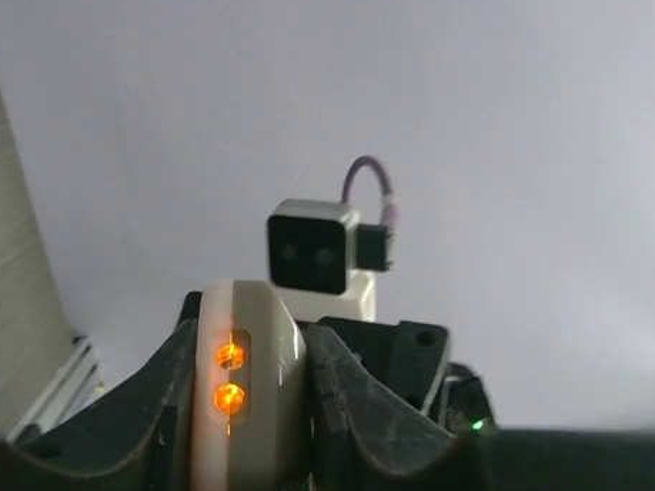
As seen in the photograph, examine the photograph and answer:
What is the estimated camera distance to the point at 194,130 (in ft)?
2.47

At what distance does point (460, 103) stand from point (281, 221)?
0.54m

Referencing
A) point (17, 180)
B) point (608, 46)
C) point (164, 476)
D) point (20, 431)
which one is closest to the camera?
point (164, 476)

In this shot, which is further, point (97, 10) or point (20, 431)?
point (97, 10)

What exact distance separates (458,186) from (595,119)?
0.603 ft

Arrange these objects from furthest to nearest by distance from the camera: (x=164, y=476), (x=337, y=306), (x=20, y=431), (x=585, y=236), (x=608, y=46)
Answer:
1. (x=585, y=236)
2. (x=608, y=46)
3. (x=20, y=431)
4. (x=337, y=306)
5. (x=164, y=476)

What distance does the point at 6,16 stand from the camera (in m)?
0.69

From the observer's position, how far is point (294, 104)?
759 mm

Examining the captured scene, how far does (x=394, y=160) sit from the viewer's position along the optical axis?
789mm

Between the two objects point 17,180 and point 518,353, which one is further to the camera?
point 518,353

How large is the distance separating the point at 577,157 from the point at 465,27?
21.7 cm

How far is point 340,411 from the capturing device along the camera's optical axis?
0.292ft

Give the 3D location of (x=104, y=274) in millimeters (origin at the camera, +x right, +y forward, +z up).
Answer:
(-293, 784, -38)

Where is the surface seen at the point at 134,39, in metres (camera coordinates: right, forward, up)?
(-0.231, 0.719, 0.246)

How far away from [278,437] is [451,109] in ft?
2.37

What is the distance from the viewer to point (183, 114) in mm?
747

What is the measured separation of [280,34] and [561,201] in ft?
1.36

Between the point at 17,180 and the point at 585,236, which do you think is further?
the point at 585,236

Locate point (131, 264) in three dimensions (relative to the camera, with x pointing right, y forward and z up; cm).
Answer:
(-25.6, 78.5, -2.5)

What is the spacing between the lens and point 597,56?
78.1 cm

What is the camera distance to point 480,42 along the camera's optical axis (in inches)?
30.03

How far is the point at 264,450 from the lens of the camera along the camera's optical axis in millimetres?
102
